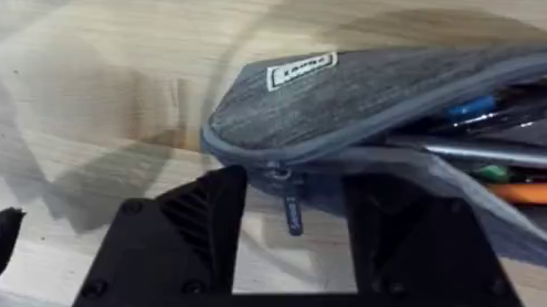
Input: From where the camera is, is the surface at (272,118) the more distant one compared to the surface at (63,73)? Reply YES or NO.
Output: NO
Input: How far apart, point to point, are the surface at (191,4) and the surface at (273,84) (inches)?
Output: 3.3 inches
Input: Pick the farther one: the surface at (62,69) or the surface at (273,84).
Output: The surface at (62,69)
